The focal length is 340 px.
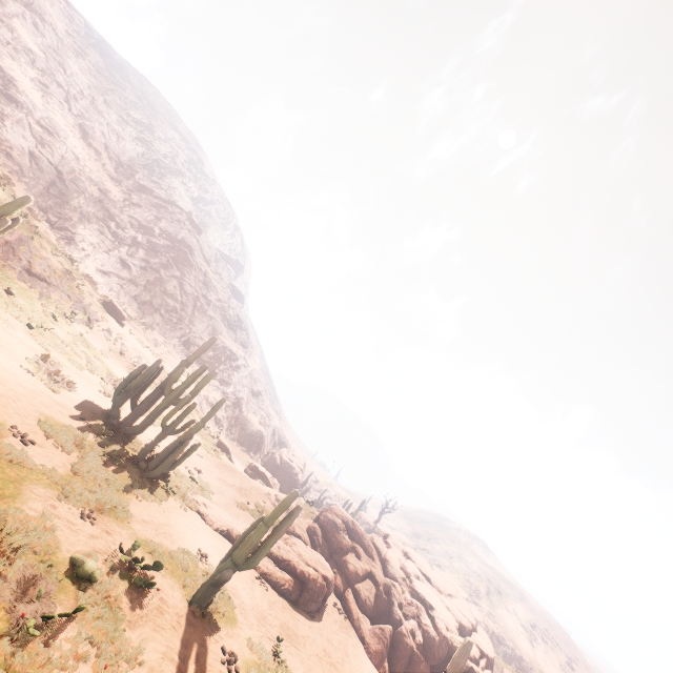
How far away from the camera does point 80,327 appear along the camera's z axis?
2264 cm

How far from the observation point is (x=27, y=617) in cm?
470

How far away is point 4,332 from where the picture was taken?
13273 mm

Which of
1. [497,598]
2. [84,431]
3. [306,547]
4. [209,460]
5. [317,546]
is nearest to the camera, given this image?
[84,431]

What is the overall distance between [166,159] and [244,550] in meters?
80.3

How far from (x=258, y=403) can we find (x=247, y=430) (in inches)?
302

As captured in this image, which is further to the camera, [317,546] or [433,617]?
[317,546]

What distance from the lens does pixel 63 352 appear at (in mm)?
17281

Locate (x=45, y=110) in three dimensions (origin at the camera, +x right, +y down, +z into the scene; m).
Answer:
(-36.72, -28.49, 42.50)

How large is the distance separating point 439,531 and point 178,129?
110m

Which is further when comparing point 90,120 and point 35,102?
point 90,120

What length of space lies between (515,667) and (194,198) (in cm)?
9800

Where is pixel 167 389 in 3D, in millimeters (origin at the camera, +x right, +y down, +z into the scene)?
(-7578, 2384, 15109)

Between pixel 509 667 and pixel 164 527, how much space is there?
114ft

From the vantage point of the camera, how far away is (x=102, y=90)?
6062 cm

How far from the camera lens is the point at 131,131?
208 feet

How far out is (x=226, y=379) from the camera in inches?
1806

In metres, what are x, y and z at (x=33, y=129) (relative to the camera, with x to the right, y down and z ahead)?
(-34.26, -23.33, 38.00)

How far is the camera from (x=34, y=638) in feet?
15.5

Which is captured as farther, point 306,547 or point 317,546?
point 317,546

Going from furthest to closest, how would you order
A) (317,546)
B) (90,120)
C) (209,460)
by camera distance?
(90,120) > (209,460) > (317,546)

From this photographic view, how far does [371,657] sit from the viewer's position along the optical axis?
14828 millimetres

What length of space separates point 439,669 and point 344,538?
691 centimetres
